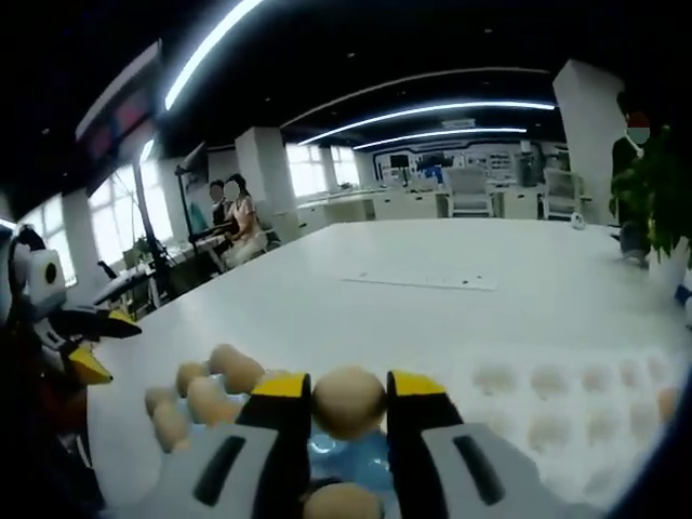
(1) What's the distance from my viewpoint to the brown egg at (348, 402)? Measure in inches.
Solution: 3.4 inches or so.
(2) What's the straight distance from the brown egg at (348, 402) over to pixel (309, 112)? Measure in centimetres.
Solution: roughly 463.6 centimetres
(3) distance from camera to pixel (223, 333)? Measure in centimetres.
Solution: About 32.7 centimetres from the camera.
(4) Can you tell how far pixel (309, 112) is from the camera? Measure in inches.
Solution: Looks like 139.6 inches.
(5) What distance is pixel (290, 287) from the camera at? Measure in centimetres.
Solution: That's 47.2 centimetres.
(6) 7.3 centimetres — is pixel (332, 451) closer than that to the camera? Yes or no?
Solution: No
